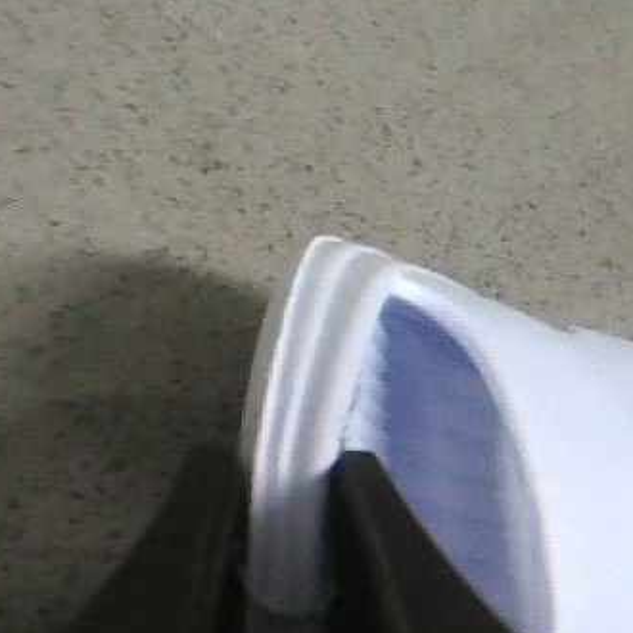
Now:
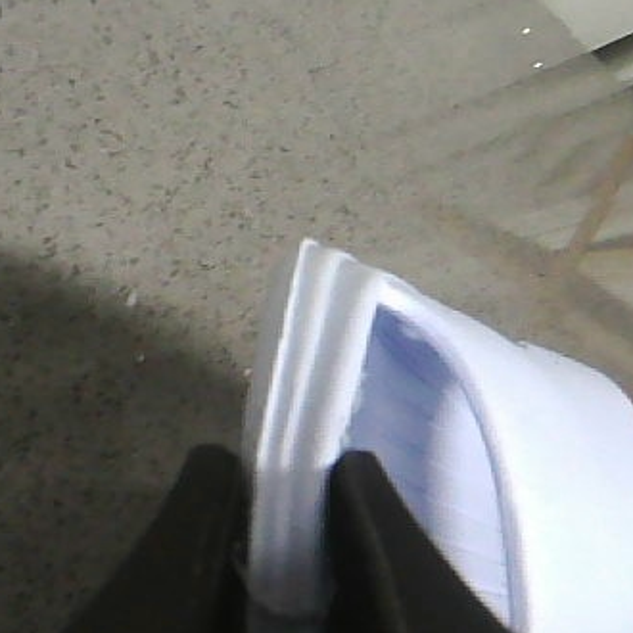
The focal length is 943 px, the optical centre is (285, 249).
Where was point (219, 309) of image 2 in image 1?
hidden
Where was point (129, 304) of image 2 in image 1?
hidden
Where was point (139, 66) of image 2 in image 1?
[372, 141]
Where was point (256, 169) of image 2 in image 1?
[504, 231]
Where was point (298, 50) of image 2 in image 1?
[532, 97]
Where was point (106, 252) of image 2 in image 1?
hidden
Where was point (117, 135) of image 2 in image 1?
[359, 216]
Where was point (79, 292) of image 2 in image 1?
hidden
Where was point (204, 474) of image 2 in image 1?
on the gripper
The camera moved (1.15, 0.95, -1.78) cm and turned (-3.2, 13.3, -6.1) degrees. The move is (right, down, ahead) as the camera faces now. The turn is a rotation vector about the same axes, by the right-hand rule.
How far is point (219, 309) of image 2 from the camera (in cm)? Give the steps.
In image 1: hidden, so can't triangulate
Depth by eye ≈ 32.2 cm
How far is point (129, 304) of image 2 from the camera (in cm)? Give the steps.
In image 1: hidden, so can't triangulate
Depth by eye ≈ 28.6 cm
